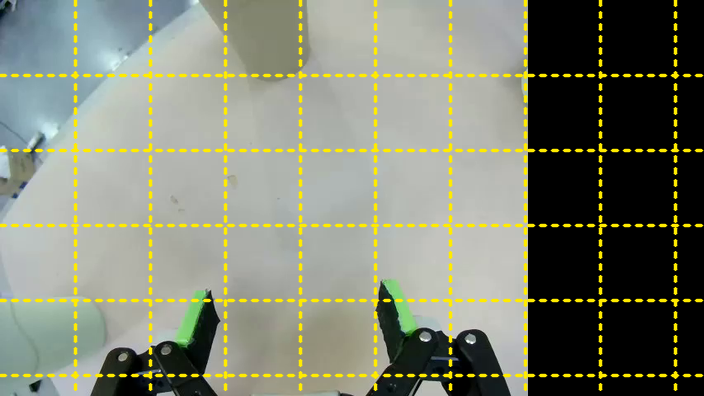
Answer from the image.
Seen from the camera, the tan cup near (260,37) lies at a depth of 0.197 metres.
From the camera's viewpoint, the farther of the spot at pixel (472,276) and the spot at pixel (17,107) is the spot at pixel (17,107).
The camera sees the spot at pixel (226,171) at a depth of 0.260 metres.
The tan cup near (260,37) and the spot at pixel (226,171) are 0.117 metres apart.
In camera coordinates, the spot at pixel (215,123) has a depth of 0.269 metres.
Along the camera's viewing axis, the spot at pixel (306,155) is 0.247 metres out.
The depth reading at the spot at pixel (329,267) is 0.231 metres.
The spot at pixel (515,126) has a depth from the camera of 0.206 metres.
